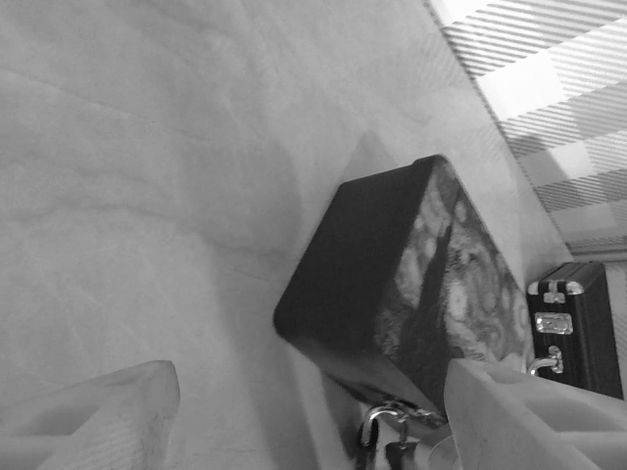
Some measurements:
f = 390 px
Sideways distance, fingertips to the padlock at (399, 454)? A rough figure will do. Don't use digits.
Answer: Six centimetres to the right.
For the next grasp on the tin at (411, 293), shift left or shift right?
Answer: Right.
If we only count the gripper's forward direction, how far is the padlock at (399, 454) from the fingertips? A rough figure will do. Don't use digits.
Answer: Eight centimetres.
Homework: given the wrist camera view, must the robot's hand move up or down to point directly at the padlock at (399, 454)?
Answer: Down.
